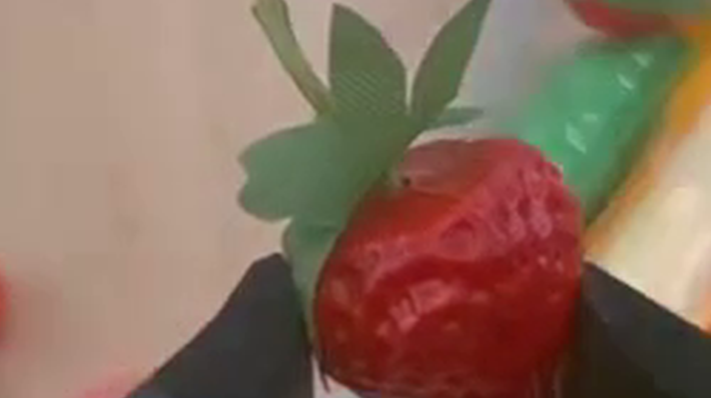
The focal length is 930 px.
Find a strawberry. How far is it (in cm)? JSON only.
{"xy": [433, 231], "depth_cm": 9.0}
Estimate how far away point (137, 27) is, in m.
0.308
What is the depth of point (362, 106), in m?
0.109
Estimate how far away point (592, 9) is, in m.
0.232
